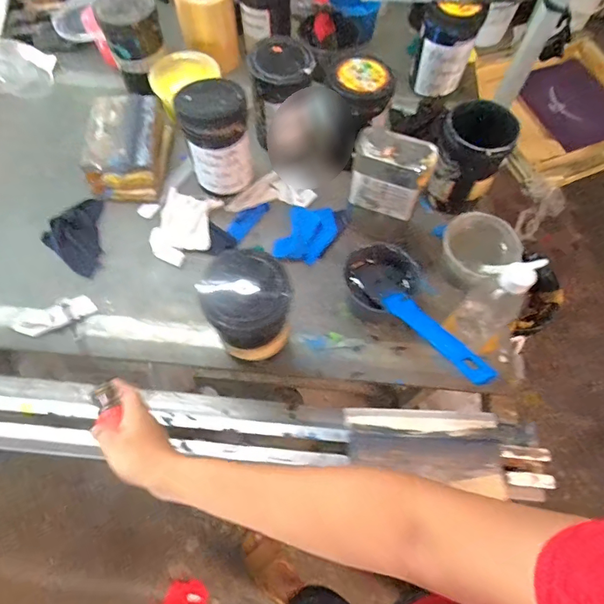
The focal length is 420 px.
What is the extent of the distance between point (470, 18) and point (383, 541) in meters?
0.811

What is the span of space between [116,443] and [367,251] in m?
0.425

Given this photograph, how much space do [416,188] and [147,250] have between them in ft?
1.442

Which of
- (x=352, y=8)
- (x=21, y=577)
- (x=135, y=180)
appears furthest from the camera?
(x=21, y=577)

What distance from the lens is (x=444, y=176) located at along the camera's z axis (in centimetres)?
66.3

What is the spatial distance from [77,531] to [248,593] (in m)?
0.521

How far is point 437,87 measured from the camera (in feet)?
2.695

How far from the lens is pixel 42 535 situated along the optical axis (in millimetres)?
1164

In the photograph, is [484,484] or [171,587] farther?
[171,587]

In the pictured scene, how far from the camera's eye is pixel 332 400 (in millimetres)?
616

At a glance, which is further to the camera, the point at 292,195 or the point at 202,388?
the point at 292,195

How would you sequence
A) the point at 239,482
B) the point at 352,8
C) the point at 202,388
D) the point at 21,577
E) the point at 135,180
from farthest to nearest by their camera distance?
the point at 21,577
the point at 352,8
the point at 135,180
the point at 202,388
the point at 239,482

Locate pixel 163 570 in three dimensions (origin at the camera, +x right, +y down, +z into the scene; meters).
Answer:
(-0.395, 0.765, 1.198)

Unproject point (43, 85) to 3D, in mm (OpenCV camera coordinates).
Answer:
(-504, -423, 822)

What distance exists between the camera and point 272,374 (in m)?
0.623

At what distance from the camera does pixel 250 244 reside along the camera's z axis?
27.34 inches

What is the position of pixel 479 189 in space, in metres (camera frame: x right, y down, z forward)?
(0.284, -0.180, 0.673)

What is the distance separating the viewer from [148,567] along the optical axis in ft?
3.939

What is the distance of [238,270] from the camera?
516mm

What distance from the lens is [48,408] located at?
55.5 cm

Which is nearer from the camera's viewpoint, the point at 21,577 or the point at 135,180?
the point at 135,180

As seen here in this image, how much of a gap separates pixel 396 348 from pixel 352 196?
24.4 cm

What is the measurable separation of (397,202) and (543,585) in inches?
19.98
